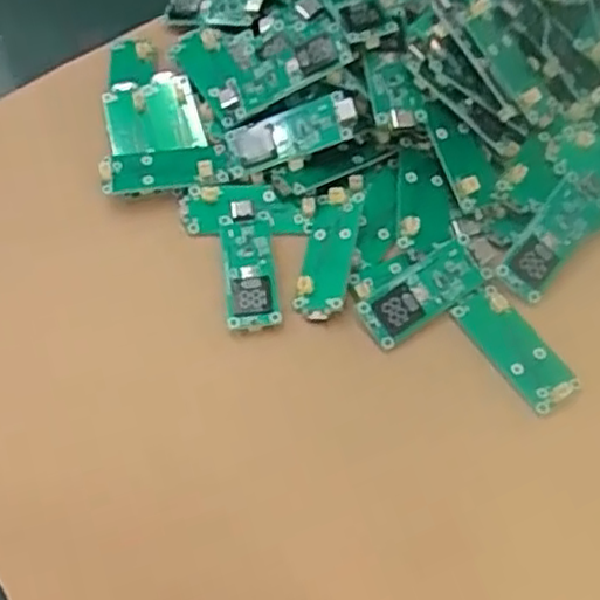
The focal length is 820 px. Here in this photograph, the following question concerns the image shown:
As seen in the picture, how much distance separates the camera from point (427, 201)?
11.90 inches

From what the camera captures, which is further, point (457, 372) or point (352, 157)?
point (352, 157)

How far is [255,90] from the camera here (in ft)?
1.020

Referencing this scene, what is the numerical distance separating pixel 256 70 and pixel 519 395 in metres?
0.153

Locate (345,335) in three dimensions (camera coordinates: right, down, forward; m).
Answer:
(0.016, 0.012, 0.286)

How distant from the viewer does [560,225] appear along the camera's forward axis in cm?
29.3

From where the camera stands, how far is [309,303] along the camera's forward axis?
0.290 metres

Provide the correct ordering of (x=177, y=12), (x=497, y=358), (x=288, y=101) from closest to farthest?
(x=497, y=358) < (x=288, y=101) < (x=177, y=12)

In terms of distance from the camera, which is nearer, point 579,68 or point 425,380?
point 425,380

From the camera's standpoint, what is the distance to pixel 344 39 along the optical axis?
300 mm

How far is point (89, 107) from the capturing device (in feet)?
1.084

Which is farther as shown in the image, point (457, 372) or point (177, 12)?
point (177, 12)

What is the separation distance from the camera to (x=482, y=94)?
30.2cm

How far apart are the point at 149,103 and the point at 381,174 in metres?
0.096

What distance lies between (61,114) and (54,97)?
0.43 inches

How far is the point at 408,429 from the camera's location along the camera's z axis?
276 millimetres

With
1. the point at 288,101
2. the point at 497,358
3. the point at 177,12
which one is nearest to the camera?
the point at 497,358

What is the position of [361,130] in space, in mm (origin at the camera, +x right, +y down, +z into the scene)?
(24, -64, 315)

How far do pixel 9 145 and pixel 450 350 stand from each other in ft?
0.621

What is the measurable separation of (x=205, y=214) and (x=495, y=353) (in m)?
0.118

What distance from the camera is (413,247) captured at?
11.60 inches

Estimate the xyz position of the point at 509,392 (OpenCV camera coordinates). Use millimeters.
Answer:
(70, 31, 274)
